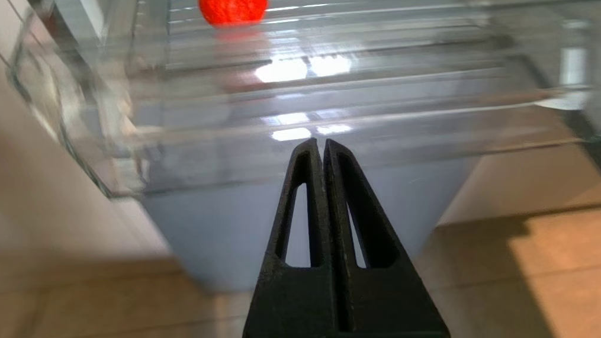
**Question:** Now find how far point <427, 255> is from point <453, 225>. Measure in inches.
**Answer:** 5.3 inches

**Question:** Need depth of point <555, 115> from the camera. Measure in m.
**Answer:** 0.355 meters

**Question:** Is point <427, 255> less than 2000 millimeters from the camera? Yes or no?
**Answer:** yes

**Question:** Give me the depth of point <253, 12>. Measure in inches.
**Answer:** 16.9 inches

